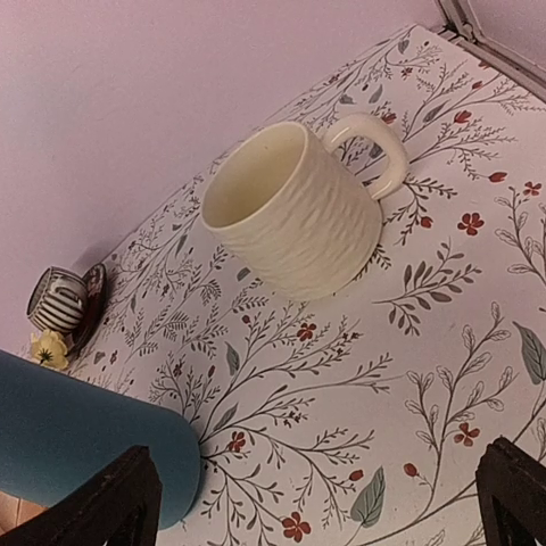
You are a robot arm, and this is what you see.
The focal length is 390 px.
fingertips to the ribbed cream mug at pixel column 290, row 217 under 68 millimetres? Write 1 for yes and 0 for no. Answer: 0
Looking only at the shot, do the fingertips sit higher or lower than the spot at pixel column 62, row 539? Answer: higher
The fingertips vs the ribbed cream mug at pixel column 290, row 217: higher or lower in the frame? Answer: lower
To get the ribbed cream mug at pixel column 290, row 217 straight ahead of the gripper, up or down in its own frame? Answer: up
